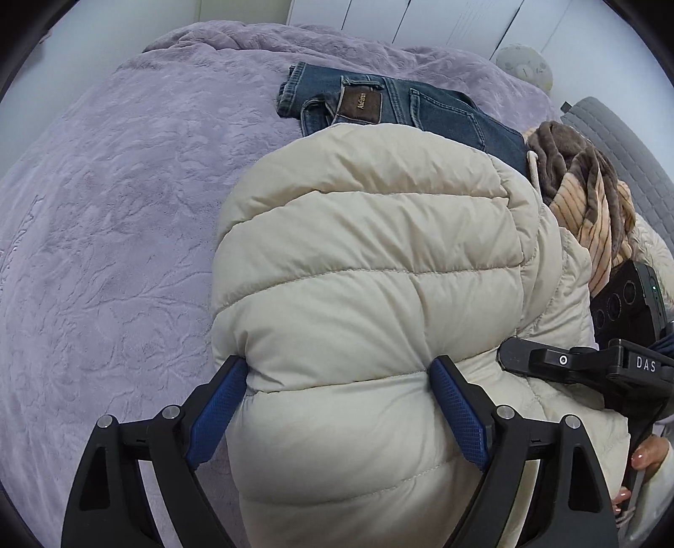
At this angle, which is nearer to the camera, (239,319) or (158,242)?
(239,319)

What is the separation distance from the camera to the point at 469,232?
11.3 cm

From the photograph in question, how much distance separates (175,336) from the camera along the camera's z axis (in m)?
0.143

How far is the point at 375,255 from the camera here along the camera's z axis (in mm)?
106

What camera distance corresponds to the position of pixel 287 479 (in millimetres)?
81

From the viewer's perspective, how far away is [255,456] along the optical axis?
0.086 m

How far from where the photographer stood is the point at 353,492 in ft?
0.258

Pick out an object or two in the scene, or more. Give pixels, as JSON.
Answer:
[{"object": "lilac plush bedspread", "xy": [110, 235]}]

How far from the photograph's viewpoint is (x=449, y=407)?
0.284ft

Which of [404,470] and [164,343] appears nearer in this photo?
[404,470]

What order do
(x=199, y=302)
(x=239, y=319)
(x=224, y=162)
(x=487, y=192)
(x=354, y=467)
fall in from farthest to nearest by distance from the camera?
(x=224, y=162), (x=199, y=302), (x=487, y=192), (x=239, y=319), (x=354, y=467)

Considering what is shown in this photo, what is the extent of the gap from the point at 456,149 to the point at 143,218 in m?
0.240

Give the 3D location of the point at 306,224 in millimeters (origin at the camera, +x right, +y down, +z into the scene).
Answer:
(-14, -26, 103)

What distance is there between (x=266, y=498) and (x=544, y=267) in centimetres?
19.7

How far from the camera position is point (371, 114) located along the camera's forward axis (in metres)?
0.251

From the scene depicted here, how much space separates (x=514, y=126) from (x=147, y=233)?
0.712 m

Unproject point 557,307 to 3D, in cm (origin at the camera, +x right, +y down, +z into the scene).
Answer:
(14.1, 1.3, 12.3)

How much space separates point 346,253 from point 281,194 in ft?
0.140
